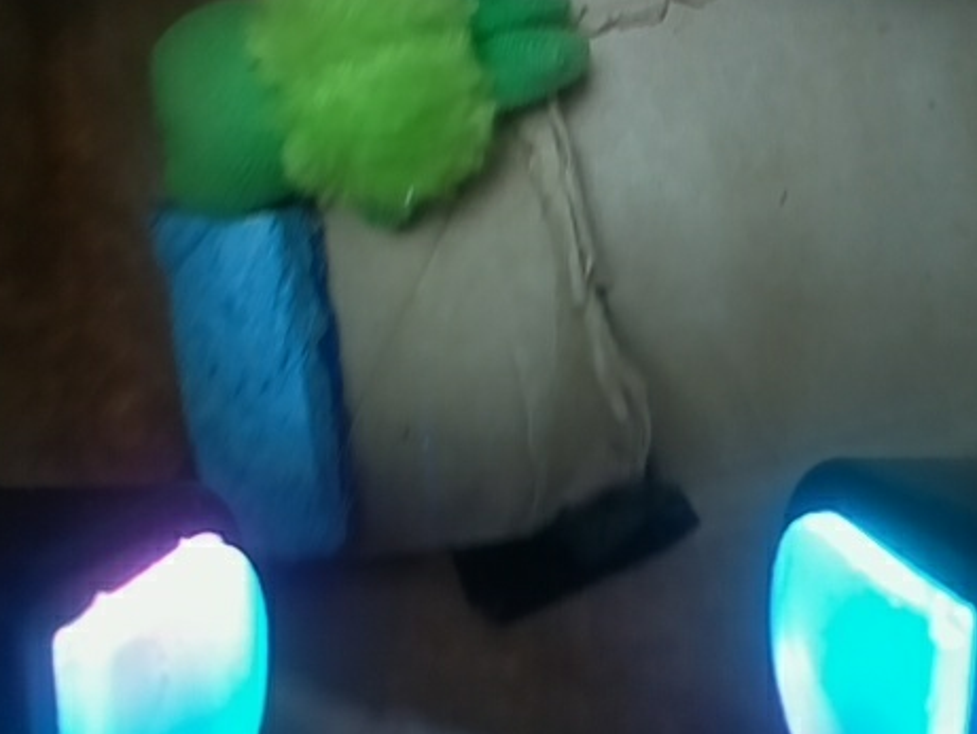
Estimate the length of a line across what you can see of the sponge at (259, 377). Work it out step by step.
Real span ~ 7.3 cm
Edges: (236, 221), (287, 559)
Span in the image = sqrt((287 - 236)**2 + (559 - 221)**2) = 342 px
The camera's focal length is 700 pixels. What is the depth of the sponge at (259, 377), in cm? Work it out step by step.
Distance from the camera = focal length * real span / span in the image = 700 * 7.3 / 342 = 14.9 cm
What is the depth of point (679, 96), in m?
0.15
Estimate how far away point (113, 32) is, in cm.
16.2
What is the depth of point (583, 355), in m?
0.15
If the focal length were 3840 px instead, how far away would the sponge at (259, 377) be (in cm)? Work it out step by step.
Distance from the camera = focal length * real span / span in the image = 3840 * 7.3 / 342 = 82.0 cm
